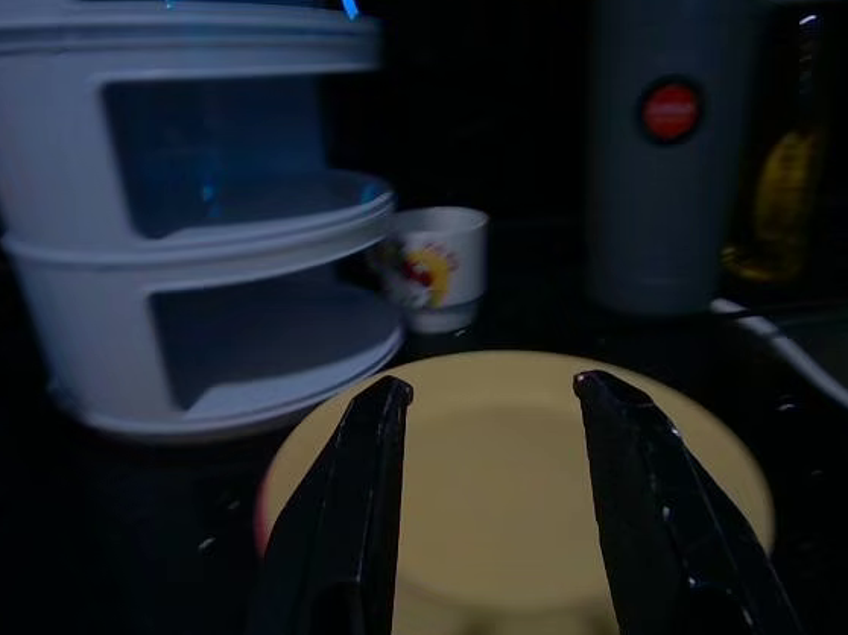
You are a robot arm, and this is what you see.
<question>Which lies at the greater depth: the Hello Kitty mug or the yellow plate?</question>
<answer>Hello Kitty mug</answer>
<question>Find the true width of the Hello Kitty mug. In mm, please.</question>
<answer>86</answer>
